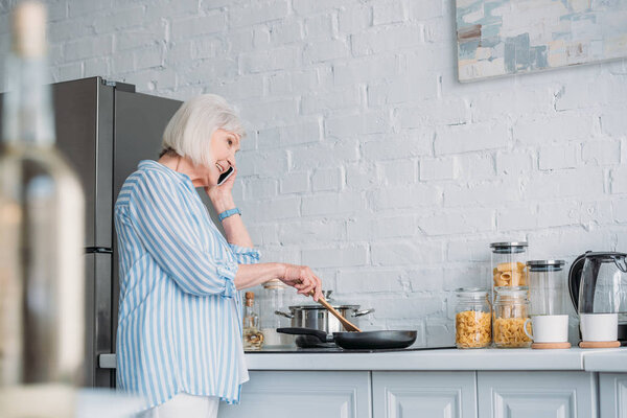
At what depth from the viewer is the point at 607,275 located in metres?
2.21

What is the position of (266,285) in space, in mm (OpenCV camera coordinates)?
(-164, 270, 2770)

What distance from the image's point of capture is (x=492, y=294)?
8.25ft

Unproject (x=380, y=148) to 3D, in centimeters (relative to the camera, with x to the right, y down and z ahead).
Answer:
(24, -22, 283)

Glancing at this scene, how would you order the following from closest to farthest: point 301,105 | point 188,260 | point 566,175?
1. point 188,260
2. point 566,175
3. point 301,105

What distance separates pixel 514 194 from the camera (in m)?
2.59

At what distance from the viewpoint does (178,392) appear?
6.59 ft

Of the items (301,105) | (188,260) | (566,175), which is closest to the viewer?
(188,260)

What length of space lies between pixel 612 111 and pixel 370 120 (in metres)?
0.83

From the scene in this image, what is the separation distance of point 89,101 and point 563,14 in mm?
1628

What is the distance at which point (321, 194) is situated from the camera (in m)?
2.93

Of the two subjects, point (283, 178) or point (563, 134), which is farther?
point (283, 178)

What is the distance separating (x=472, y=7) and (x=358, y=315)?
3.65 feet

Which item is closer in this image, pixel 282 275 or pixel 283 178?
pixel 282 275

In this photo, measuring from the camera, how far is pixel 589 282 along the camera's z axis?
2.22m

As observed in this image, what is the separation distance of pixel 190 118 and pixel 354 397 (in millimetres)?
915

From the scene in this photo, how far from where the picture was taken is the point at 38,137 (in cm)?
32

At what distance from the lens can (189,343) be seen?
206cm

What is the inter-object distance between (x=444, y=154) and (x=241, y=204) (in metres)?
0.84

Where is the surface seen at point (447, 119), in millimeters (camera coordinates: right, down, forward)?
(465, -310, 2727)

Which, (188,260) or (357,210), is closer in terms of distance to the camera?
(188,260)

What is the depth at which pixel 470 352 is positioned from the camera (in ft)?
6.65

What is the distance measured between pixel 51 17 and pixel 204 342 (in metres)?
2.18
